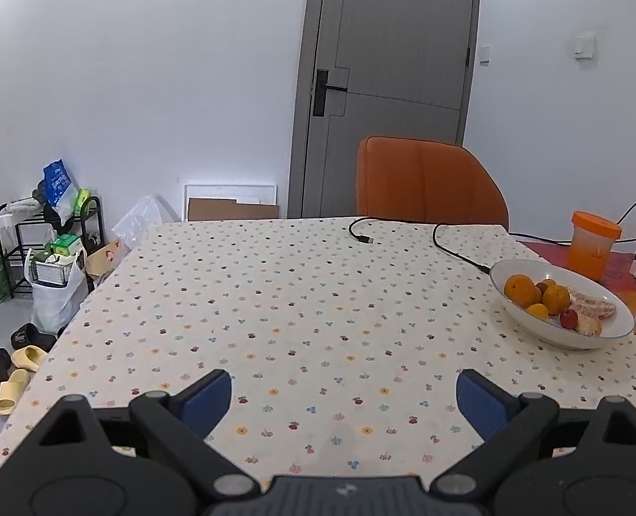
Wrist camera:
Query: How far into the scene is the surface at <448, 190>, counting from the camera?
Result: 93.4 centimetres.
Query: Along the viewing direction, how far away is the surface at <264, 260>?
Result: 52.5 centimetres.
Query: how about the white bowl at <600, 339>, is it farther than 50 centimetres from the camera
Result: Nope.
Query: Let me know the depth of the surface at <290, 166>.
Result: 185.3 centimetres.
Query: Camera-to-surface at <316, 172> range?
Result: 189.0 centimetres.
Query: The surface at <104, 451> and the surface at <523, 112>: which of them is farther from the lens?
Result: The surface at <523, 112>.
